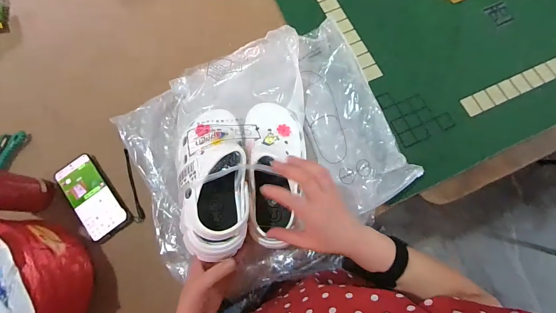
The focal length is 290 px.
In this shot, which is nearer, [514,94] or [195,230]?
[195,230]

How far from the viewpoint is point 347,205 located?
1.674ft

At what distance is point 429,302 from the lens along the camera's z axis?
1.020 ft

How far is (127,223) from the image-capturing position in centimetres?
53.0

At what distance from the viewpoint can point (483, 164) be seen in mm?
565

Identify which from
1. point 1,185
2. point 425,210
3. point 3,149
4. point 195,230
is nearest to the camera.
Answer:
point 195,230

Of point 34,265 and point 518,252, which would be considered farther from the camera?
point 518,252

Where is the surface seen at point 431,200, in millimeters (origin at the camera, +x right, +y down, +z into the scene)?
(288, 82, 539)

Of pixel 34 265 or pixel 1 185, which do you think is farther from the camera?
pixel 1 185

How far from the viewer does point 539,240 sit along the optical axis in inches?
50.22

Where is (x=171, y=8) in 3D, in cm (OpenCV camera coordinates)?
(-24.7, -34.4, 66.9)

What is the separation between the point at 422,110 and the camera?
576 mm

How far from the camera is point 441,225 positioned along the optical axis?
1221 mm

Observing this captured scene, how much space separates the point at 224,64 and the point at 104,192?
330mm

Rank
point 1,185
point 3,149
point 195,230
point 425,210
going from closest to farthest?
point 195,230, point 1,185, point 3,149, point 425,210

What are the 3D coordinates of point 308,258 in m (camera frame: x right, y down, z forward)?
(0.053, 0.178, 0.503)

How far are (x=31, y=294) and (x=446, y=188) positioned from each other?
68.0cm

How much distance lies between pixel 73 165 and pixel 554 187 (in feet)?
6.10

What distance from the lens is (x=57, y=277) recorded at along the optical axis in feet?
1.45

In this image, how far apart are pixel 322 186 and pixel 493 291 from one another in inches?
52.48

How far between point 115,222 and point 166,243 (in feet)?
0.35

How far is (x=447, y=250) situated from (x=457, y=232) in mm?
89

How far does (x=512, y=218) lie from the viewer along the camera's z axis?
1285mm
